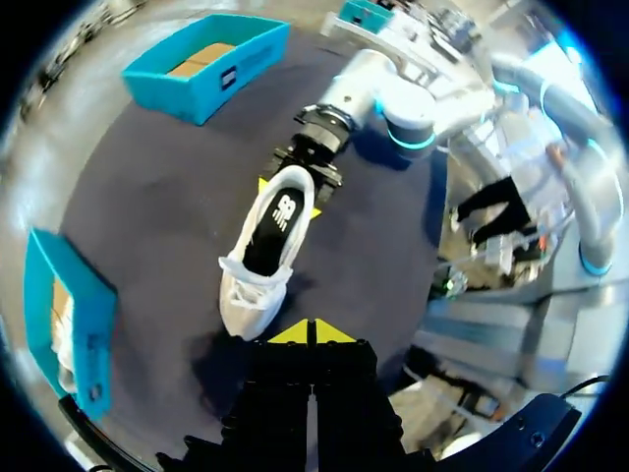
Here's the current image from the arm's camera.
### Estimate how far from the lens the surface at <364, 145> is. I need it in cm. Round it.
46cm

### Tell me the distance between the surface at <408, 333> and the surface at <389, 241>. I need it in cm. Round it.
22cm

### How far does the camera sit from the surface at <203, 127>? I need it in cm. Round it.
37cm

### What's the spatial distance between the surface at <376, 301> and the surface at <364, 145>? I need it in cm. Round it.
36cm

